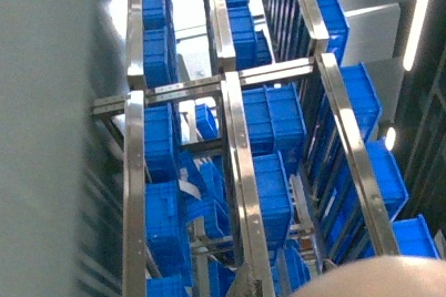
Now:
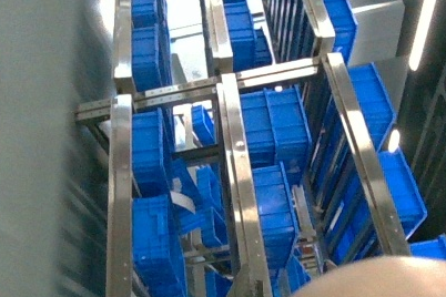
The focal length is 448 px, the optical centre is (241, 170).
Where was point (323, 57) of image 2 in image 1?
[317, 57]
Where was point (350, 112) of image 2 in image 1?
[342, 110]
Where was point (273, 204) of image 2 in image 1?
[271, 188]
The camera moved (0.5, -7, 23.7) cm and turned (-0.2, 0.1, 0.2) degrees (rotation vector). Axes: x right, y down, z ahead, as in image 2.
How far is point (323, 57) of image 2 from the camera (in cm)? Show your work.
Same point in image 1: (317, 57)
Lens distortion: small
Without the rotation = (317, 57) rotated by (0.2, -0.1, -0.2) degrees = (316, 55)
Disparity in x = 316 - 323 = -7 px, too small to triangulate
Depth ~ 246.4 cm
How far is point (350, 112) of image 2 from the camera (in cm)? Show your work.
Same point in image 1: (342, 110)
Lens distortion: small
Without the rotation = (342, 110) rotated by (0.2, -0.1, -0.2) degrees = (341, 108)
Disparity in x = 341 - 350 = -9 px, too small to triangulate
Depth ~ 215.5 cm
